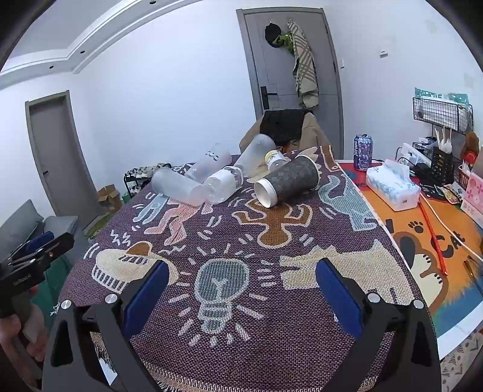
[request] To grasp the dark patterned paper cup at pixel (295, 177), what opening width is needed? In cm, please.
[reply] about 6.4 centimeters
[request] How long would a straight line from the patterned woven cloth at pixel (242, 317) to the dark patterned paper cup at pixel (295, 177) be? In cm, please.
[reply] about 28.7 centimeters
